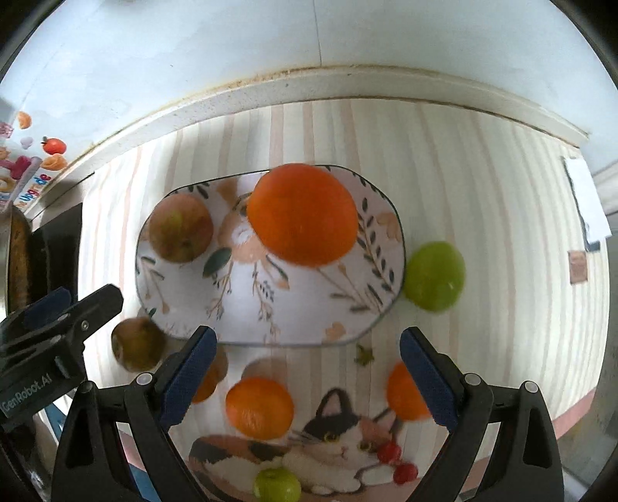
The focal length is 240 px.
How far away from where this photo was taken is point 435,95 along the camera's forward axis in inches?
8.39

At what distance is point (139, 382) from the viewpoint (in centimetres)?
6.1

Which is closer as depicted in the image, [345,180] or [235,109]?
[345,180]

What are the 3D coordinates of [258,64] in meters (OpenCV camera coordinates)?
(-0.053, -0.216, 0.192)

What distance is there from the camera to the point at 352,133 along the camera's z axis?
0.763 feet

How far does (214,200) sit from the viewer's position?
22.9cm

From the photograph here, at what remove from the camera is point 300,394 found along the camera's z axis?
0.211m

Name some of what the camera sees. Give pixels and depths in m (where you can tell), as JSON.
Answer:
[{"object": "brownish apple", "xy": [180, 228], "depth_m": 0.178}, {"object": "big orange", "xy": [303, 214], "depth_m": 0.147}, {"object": "brown fruit", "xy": [137, 344], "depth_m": 0.193}, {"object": "green apple", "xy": [435, 276], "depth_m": 0.167}, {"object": "flowered plate", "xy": [301, 301], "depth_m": 0.213}, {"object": "small green fruit", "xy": [276, 485]}]

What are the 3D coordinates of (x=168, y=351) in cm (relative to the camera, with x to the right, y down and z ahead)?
(-15.8, 10.1, 23.0)

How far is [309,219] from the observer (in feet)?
0.486

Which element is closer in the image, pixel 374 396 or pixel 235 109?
pixel 374 396

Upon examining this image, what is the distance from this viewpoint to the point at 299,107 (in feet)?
0.799

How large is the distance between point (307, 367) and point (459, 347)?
0.505ft

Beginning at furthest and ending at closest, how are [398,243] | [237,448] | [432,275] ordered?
1. [237,448]
2. [398,243]
3. [432,275]

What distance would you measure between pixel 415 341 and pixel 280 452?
0.737 feet

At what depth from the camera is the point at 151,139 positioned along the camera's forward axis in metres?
0.267

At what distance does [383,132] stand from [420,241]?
4.99 inches

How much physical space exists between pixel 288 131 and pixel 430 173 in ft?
0.531
